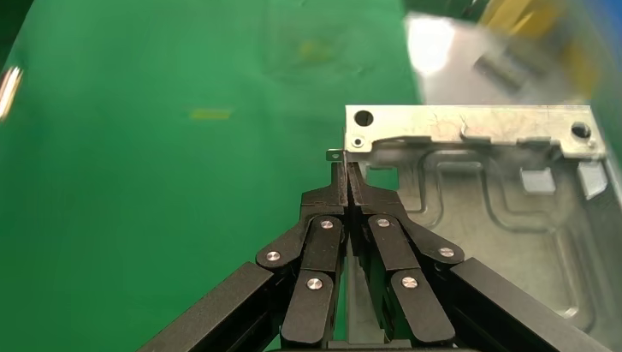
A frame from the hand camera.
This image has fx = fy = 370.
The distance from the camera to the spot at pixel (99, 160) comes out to 0.384 meters.
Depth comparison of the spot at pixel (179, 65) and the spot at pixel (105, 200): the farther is the spot at pixel (179, 65).
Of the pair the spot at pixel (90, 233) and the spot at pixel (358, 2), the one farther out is the spot at pixel (358, 2).
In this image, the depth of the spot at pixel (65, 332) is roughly 0.316 meters.
